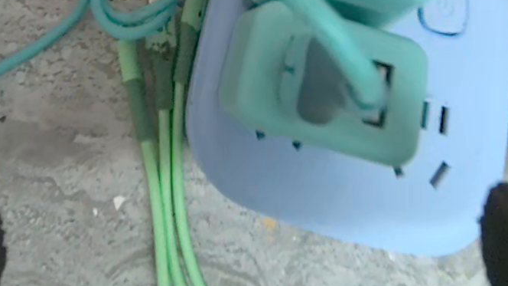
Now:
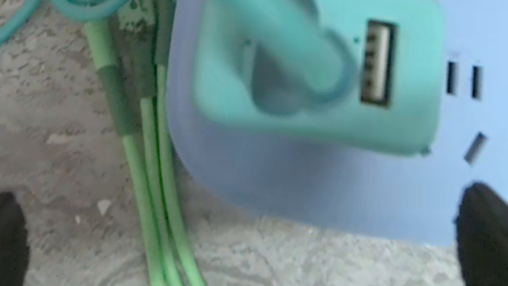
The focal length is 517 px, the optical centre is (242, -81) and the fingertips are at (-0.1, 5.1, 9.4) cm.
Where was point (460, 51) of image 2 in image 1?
[433, 93]
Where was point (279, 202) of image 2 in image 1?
[280, 204]
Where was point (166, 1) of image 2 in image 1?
[188, 27]
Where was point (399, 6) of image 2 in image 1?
[395, 52]
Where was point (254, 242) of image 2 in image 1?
[246, 244]
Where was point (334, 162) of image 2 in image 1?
[332, 171]
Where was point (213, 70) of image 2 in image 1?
[254, 84]
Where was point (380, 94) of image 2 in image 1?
[377, 119]
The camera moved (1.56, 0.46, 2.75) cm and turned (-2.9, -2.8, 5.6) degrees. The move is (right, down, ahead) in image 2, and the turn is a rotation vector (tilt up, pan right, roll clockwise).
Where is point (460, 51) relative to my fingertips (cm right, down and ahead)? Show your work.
Match in image 1: (433, 93)
Lens distortion: small
Without the rotation = (433, 93) rotated by (2.9, 2.8, -5.6) degrees = (474, 47)
Parallax in x = 474 − 460 = 14 px
Pixels from centre = 474 − 242 = 232 px
Depth = (focal length × move right − pixels from centre × move ahead) / parallax = (517 × 1.56 − 232 × 2.75) / 14 = (806.52 − 638) / 14 = 168.52 / 14 = 12.0 cm
Right of the camera ≈ 5.1 cm
Down from the camera ≈ 2.9 cm
Offset = (right, down, depth) − fingertips = (5.1, 2.9, 12.0) − (-0.1, 5.1, 9.4) = (5.2, -2.2, 2.6) cm
If I closed now, would that point be between the fingertips? no
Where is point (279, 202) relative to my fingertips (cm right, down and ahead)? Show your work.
Match in image 1: (280, 204)
Lens distortion: small
Without the rotation = (280, 204) rotated by (2.9, 2.8, -5.6) degrees = (330, 166)
Parallax in x = 330 − 279 = 51 px
Pixels from centre = 330 − 242 = 88 px
Depth = (focal length × move right − pixels from centre × move ahead) / parallax = (517 × 1.56 − 88 × 2.75) / 51 = (806.52 − 242) / 51 = 564.52 / 51 = 11.1 cm
Right of the camera ≈ 0.8 cm
Down from the camera ≈ 5.7 cm
Offset = (right, down, depth) − fingertips = (0.8, 5.7, 11.1) − (-0.1, 5.1, 9.4) = (0.9, 0.6, 1.7) cm
If I closed now, would that point be between the fingertips? maybe
